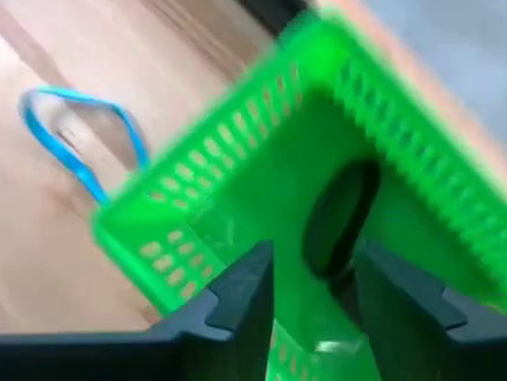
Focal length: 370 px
Question: Identify whether the end effector should move up or down in the wrist image to point at the green basket located at (x=319, y=111).
Answer: Camera frame says up.

